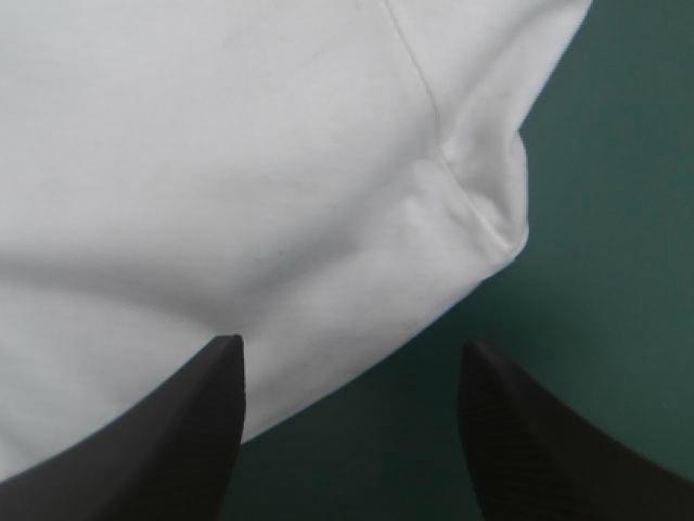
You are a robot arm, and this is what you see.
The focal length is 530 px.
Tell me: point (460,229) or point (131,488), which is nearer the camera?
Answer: Point (131,488), it seems.
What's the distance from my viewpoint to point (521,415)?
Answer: Close to 8.6 centimetres.
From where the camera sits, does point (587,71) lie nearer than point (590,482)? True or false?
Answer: false
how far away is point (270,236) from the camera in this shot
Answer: 15.7 centimetres.
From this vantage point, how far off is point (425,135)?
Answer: Its depth is about 15.3 centimetres.
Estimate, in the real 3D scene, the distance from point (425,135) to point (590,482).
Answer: 10.4 centimetres
